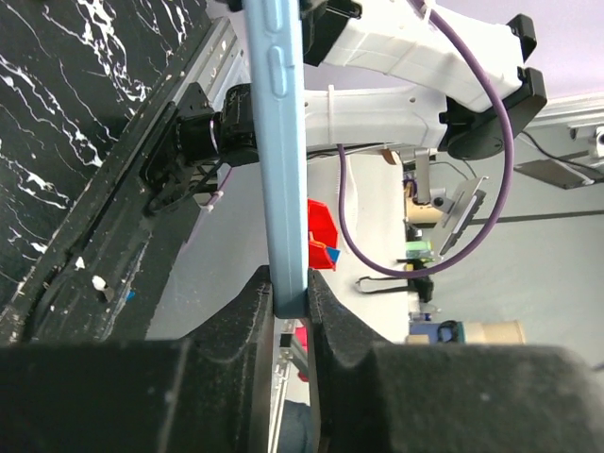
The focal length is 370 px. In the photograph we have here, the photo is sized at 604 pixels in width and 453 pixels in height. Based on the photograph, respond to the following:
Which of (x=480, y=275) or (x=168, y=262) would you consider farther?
(x=480, y=275)

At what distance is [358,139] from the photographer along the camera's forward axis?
436 mm

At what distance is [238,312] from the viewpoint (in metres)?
0.09

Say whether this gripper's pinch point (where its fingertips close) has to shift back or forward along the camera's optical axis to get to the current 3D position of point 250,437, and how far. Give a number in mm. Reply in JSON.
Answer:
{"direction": "back", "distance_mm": 79}

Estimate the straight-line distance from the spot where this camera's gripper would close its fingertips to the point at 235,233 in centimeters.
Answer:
49.1

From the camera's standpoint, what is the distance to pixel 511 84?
0.32m

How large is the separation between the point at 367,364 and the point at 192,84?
1.844 ft

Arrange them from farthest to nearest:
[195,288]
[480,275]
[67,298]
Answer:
[480,275] → [195,288] → [67,298]

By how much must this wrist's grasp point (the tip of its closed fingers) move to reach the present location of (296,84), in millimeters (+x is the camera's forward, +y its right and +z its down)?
(-64, 2, -52)

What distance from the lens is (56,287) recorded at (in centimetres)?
32.1

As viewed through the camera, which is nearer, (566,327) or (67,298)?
(67,298)

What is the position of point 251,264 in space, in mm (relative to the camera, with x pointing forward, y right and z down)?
(682, -80, 65)

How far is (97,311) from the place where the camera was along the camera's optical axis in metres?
0.36

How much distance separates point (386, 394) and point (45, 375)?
0.03m

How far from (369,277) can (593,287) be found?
140.9cm

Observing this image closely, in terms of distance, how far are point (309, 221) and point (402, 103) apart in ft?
1.78

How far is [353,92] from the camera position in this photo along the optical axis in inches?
16.55

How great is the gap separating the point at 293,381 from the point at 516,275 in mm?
2131

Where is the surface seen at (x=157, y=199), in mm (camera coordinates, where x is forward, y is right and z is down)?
(444, -166, -36)

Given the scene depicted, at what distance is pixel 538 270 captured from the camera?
2.45 m

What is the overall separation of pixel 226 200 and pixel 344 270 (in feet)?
6.48

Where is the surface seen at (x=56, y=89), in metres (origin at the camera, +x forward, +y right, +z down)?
(0.331, -0.217, -0.127)

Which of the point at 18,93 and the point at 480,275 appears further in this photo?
the point at 480,275

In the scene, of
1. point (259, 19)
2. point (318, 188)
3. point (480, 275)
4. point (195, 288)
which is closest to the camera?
point (259, 19)

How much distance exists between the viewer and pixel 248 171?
0.70m

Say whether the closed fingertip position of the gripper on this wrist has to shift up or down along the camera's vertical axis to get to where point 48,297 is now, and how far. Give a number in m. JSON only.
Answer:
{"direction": "down", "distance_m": 0.041}

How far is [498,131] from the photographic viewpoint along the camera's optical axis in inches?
14.81
